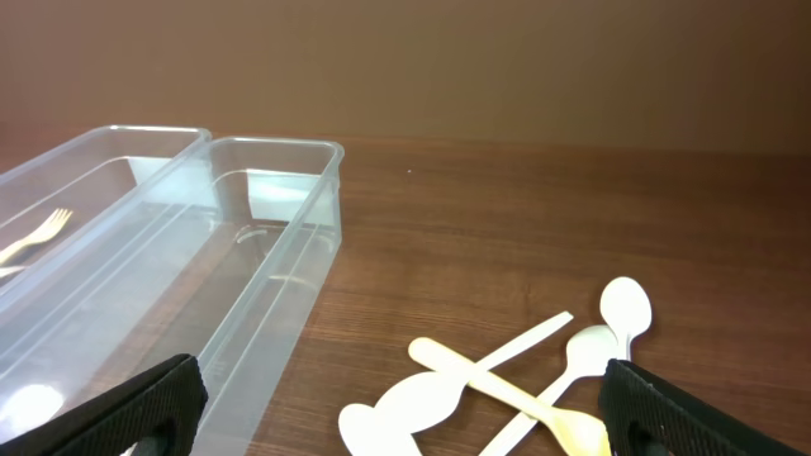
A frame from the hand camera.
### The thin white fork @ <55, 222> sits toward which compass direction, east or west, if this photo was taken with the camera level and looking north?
West.

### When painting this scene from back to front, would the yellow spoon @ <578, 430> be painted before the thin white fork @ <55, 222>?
No.

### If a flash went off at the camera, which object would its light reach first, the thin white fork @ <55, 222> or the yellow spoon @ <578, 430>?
The yellow spoon.

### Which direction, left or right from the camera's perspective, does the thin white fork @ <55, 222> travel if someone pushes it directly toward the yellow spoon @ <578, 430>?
Right.

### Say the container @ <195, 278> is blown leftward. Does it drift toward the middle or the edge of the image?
The edge.

